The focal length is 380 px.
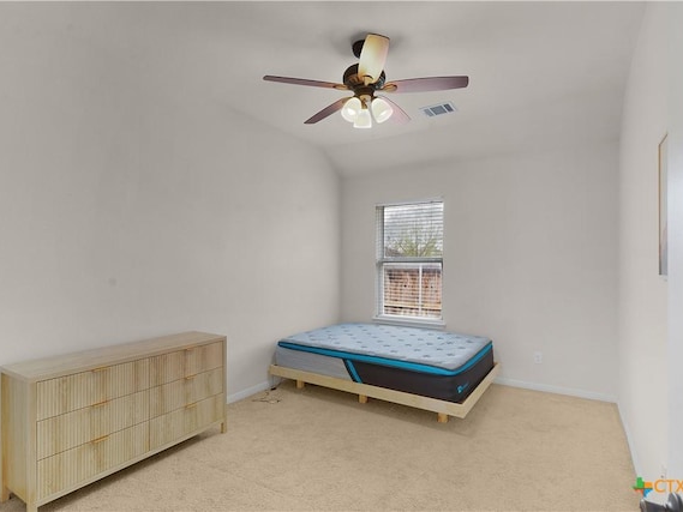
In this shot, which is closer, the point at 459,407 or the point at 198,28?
the point at 198,28

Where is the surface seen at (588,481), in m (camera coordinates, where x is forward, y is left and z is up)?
(2.17, -1.44, -1.32)

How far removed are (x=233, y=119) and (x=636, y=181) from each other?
319 centimetres

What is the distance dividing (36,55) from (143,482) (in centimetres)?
259

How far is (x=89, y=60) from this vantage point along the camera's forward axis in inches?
98.1

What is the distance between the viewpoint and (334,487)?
216 centimetres

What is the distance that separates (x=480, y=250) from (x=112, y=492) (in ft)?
12.0

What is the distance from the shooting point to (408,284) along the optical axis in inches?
180

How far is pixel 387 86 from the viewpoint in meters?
2.33

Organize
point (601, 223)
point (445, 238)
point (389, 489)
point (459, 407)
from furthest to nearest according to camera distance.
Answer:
point (445, 238), point (601, 223), point (459, 407), point (389, 489)

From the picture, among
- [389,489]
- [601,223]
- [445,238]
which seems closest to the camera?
[389,489]

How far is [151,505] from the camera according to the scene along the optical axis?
6.68 ft

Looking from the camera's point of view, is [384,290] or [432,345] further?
[384,290]

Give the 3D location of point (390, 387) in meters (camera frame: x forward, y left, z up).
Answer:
(3.10, -0.41, -1.09)

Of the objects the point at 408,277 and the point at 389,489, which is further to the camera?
the point at 408,277

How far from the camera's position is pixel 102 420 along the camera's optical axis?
85.8 inches

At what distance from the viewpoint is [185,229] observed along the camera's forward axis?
3.13 metres

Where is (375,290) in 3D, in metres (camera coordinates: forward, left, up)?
(4.71, -0.42, -0.44)

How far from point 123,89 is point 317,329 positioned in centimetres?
293

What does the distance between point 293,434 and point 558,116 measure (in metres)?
3.48

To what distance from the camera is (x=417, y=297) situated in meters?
4.52

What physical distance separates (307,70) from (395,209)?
230cm

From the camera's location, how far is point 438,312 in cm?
434
